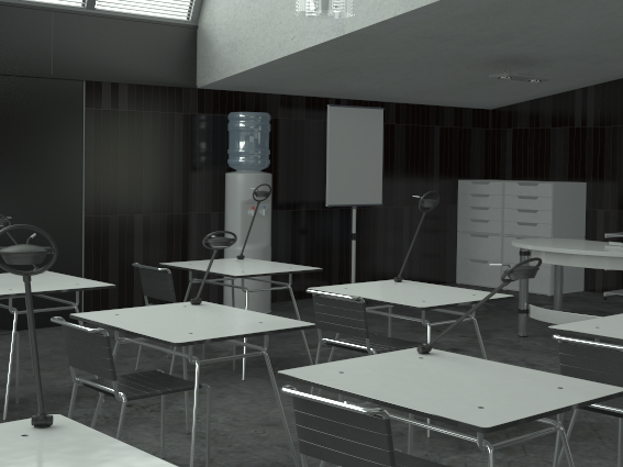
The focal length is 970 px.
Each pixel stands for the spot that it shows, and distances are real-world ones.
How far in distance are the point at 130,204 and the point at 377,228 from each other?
2901mm

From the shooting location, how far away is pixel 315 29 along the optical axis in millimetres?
7346

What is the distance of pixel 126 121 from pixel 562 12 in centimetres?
364

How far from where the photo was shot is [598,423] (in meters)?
5.09

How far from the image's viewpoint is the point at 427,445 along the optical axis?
470cm

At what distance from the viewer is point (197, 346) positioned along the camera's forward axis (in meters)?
7.14

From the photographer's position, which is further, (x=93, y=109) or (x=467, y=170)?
(x=467, y=170)

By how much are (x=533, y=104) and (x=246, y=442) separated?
23.0ft

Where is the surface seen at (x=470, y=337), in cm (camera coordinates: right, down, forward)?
(124, 81, 754)

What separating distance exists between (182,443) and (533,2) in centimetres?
386

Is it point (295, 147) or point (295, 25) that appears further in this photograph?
point (295, 147)

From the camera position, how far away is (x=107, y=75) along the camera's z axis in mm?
8030

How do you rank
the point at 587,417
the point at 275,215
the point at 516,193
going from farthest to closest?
the point at 516,193 > the point at 275,215 > the point at 587,417

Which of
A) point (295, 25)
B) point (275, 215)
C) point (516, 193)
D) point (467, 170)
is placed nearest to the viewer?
point (295, 25)

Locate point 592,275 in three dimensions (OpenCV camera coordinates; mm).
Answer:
(2980, 442, 10230)

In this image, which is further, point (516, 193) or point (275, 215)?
point (516, 193)

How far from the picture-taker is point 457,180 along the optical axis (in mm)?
10876

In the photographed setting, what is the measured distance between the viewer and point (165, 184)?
8.45 m

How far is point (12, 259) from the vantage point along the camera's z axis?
7.42 ft

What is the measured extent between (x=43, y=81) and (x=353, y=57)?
8.08 ft

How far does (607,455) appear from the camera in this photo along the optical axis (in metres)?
4.54

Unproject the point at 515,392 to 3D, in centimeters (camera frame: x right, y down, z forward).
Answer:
(62, 49, 297)

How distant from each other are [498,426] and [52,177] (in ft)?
19.3
